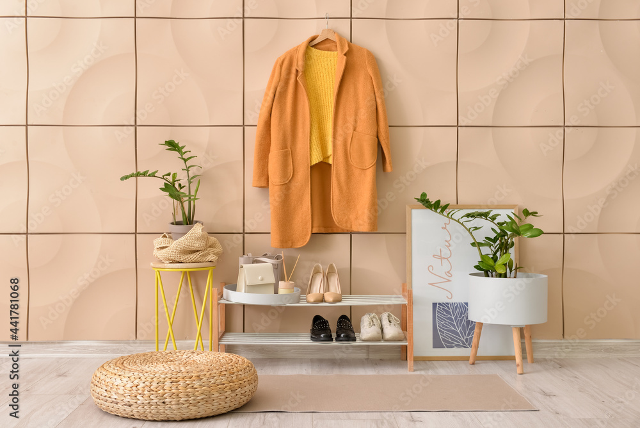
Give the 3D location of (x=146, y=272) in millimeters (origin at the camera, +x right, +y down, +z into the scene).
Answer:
(-945, 318, 2650)

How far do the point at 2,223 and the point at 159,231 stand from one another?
2.77 feet

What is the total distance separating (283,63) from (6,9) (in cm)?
152

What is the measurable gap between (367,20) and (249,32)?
2.09 feet

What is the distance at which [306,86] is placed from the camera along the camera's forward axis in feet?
8.52

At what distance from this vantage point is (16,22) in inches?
103

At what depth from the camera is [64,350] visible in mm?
2617

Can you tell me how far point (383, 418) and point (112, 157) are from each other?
1913 millimetres

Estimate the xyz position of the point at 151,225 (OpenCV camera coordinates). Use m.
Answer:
(-0.91, 0.06, 2.64)

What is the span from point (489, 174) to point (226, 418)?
182 cm

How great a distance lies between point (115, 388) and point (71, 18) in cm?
199

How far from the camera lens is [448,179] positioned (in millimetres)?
2672

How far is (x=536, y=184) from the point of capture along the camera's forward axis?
2670mm

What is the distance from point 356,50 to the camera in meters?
2.60

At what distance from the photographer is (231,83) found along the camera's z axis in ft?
8.66

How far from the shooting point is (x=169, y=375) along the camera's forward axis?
172 cm

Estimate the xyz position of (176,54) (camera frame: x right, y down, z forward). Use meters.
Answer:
(-0.77, -0.86, 2.63)

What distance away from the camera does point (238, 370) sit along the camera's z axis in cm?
182
